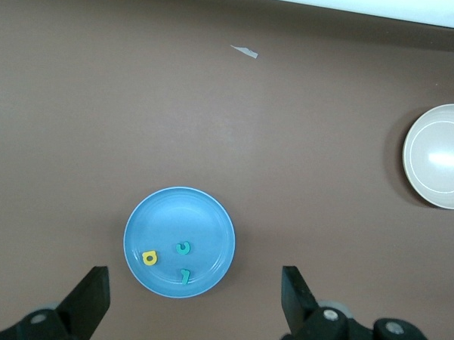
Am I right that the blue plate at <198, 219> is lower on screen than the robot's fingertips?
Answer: no
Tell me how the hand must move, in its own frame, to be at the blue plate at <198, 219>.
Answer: left by 2.1 cm; down by 7.7 cm; forward by 37.2 cm
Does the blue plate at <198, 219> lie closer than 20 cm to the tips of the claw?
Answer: no
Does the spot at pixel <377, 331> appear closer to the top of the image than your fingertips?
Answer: no
